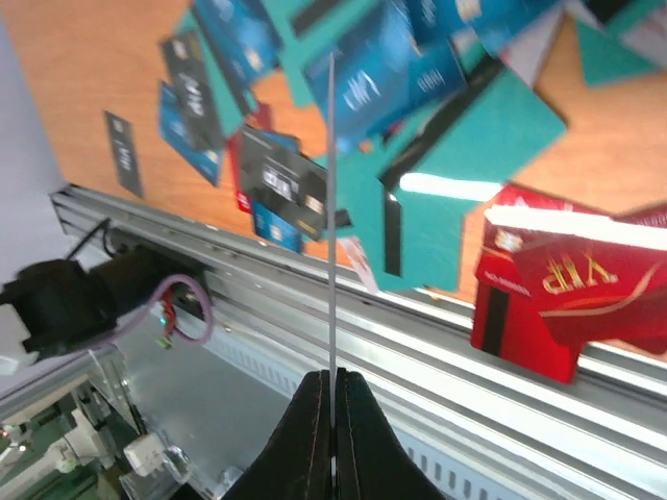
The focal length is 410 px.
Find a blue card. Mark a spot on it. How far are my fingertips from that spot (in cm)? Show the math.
Where the fingertips would meet: pixel (333, 392), depth ≈ 9.5 cm
Blue card: pixel (386, 78), depth ≈ 20.0 cm
Forward = object depth − fingertip depth = 20.0 − 9.5 = 10.5 cm
Right of the fingertips ≈ 2.7 cm
Down from the fingertips ≈ -11.6 cm
Straight-line distance = √(forward² + right² + down²) = √(10.5² + 2.7² + (-11.6)²) = 15.9 cm
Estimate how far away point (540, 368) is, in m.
0.21
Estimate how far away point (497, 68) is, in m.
0.17
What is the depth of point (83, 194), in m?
0.60
